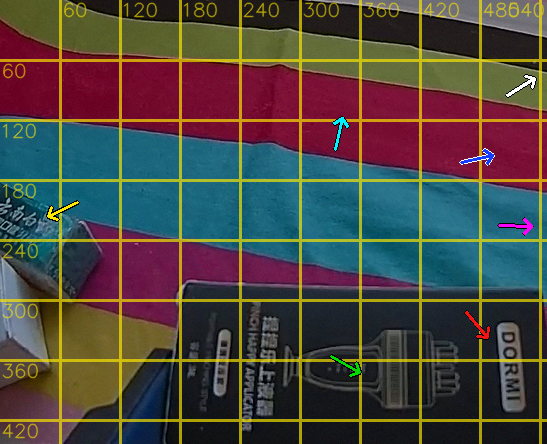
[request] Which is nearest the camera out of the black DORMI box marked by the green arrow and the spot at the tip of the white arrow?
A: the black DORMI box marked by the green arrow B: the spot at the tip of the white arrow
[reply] A: the black DORMI box marked by the green arrow
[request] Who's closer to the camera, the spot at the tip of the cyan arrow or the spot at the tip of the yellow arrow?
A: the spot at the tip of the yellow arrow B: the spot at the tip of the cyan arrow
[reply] A: the spot at the tip of the yellow arrow
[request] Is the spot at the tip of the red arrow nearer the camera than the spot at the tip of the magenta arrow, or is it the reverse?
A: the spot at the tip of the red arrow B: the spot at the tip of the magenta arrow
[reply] A: the spot at the tip of the red arrow
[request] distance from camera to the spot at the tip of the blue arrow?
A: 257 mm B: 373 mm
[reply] A: 257 mm
